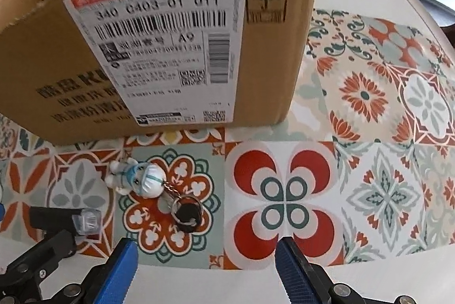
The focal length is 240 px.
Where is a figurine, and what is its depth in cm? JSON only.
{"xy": [128, 176], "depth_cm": 17.6}
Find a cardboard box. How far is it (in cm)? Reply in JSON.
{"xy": [27, 60], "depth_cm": 9.9}
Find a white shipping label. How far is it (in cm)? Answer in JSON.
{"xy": [163, 35], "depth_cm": 9.9}
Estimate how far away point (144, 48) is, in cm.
10.6
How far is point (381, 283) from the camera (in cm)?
14.5
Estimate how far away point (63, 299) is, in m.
0.068
